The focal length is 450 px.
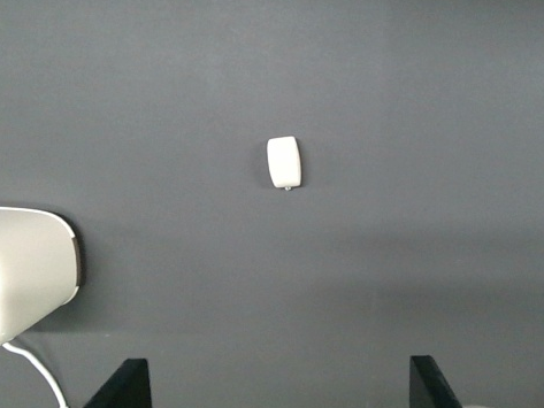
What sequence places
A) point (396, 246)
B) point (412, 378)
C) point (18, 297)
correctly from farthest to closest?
1. point (396, 246)
2. point (18, 297)
3. point (412, 378)

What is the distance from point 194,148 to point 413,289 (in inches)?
13.58

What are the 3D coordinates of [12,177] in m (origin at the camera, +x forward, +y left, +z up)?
(0.621, 0.344, 0.035)

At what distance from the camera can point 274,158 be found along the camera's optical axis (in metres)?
0.543

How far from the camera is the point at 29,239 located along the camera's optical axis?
542mm

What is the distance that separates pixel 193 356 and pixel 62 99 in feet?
1.275

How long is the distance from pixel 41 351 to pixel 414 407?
0.668 meters

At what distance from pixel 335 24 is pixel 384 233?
269 mm

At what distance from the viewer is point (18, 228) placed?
54.7 cm

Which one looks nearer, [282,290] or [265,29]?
[265,29]

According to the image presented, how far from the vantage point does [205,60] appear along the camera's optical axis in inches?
22.18

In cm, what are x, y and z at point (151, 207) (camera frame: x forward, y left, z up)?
(60.8, 15.9, -0.5)

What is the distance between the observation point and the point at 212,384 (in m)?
0.651

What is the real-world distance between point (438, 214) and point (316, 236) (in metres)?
0.162

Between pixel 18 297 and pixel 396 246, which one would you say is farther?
pixel 396 246

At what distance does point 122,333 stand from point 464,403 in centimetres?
50.2

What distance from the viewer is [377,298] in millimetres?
597

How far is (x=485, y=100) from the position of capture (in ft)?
1.746

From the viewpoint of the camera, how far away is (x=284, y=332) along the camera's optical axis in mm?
622

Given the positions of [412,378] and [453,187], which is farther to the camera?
[453,187]

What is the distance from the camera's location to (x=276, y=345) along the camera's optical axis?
0.627 m

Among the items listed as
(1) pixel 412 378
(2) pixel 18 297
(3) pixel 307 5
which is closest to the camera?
(1) pixel 412 378

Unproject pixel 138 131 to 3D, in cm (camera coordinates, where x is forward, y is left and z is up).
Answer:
(59.1, 17.0, 9.3)
